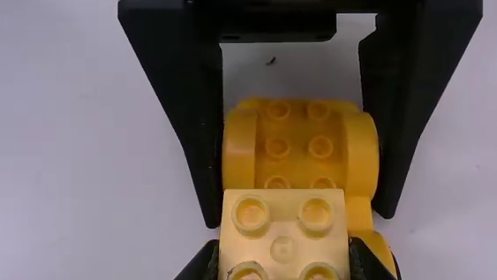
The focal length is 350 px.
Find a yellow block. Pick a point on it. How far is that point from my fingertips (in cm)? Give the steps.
Where the fingertips would meet: pixel (286, 259), depth ≈ 9.5 cm
Yellow block: pixel (283, 273), depth ≈ 8.1 cm
Forward = object depth − fingertip depth = 8.1 − 9.5 = -1.4 cm
Right of the fingertips ≈ -0.1 cm
Down from the fingertips ≈ -0.2 cm
Straight-line distance = √(forward² + right² + down²) = √((-1.4)² + (-0.1)² + (-0.2)²) = 1.4 cm
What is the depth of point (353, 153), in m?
0.115
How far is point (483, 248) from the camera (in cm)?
13.5
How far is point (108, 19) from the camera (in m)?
0.195
